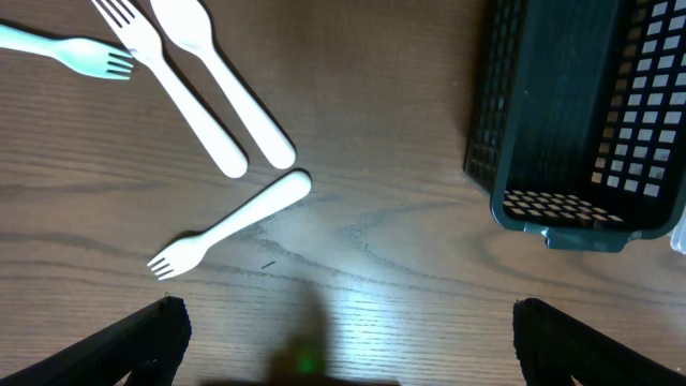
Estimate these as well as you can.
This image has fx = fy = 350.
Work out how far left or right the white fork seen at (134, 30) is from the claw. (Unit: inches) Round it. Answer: 6in left.
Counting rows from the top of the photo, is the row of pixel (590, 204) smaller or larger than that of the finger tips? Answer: Smaller.
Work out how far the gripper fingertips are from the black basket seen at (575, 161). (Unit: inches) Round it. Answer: Around 11in.
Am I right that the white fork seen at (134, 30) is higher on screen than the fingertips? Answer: Yes.
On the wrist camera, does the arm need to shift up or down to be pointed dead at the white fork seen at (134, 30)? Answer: Up.
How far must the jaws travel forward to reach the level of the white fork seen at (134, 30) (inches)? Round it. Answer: Around 8in.
